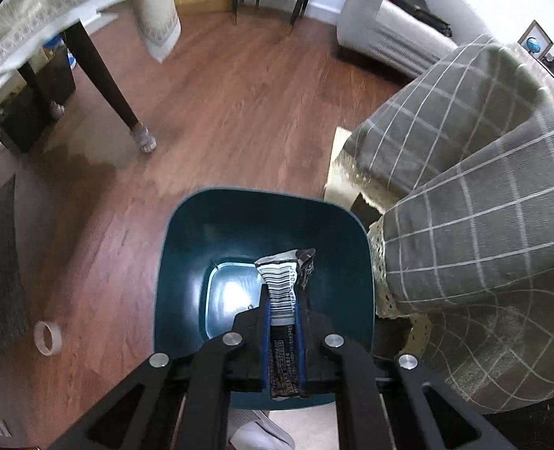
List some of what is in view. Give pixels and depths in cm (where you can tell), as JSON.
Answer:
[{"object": "teal bin", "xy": [189, 269]}, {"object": "tape roll", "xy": [49, 338]}, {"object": "checked tablecloth", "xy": [480, 246], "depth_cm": 12.7}, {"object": "dark table leg", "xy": [102, 81], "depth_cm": 32.1}, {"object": "wood floor", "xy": [225, 108], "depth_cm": 66.8}]

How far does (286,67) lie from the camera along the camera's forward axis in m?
0.806

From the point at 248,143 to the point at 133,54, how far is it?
80.7 cm

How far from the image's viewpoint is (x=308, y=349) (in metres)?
0.069

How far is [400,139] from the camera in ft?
0.765

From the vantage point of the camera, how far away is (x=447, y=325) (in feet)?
0.739

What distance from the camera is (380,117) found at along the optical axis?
10.53 inches

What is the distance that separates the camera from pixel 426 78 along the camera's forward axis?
7.73 inches

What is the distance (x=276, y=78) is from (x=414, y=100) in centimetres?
69.9

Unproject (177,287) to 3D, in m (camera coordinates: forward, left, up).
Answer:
(0.272, 0.122, -0.076)

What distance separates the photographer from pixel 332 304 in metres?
0.331

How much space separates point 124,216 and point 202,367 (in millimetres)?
559

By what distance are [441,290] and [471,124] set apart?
0.503 feet

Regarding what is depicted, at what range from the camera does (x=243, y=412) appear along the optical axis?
13.70 inches

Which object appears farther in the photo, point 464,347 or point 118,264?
point 118,264

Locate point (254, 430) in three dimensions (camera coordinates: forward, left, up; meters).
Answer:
(0.310, 0.042, -0.361)

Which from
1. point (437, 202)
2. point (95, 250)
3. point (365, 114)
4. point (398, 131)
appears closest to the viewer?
point (437, 202)

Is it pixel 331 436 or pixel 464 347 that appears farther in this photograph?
pixel 331 436
